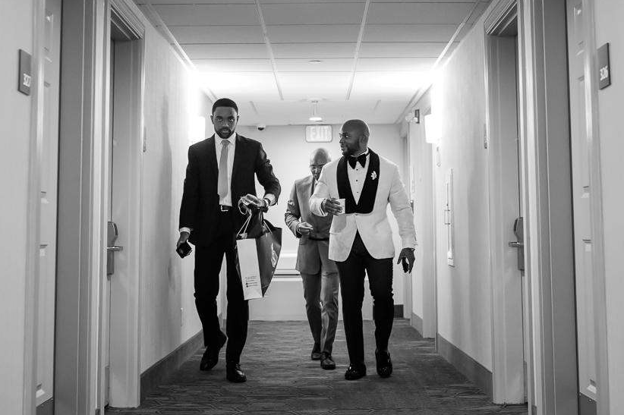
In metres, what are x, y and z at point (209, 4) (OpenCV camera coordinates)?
(-0.55, -1.08, 3.26)

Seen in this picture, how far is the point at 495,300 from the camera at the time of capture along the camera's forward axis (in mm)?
3129

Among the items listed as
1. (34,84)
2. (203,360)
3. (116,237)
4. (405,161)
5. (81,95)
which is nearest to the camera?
(34,84)

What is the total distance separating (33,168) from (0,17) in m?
0.45

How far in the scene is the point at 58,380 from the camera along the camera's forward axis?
8.01 feet

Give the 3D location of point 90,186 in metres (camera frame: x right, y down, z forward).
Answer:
(-0.90, -0.09, 2.47)

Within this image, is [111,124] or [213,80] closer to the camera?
[111,124]

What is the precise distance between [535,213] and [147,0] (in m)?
2.19

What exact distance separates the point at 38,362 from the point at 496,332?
215cm

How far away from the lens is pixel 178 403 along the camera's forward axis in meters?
3.13

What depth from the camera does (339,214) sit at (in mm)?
3501

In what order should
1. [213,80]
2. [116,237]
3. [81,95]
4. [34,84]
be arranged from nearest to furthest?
[34,84]
[81,95]
[116,237]
[213,80]

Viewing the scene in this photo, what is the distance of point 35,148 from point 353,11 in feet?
6.82

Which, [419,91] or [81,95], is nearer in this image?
[81,95]

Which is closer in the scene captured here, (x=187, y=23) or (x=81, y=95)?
(x=81, y=95)

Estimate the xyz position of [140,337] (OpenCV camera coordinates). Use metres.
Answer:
(-0.89, 0.67, 3.17)

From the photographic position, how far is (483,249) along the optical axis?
3.40 metres

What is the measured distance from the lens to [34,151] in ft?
6.19

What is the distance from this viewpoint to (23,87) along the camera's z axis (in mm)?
1817

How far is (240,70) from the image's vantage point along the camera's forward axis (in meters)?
4.66

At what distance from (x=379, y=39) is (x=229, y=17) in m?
1.00

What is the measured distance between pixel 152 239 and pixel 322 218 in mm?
1165

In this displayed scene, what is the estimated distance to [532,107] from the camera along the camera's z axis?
249cm
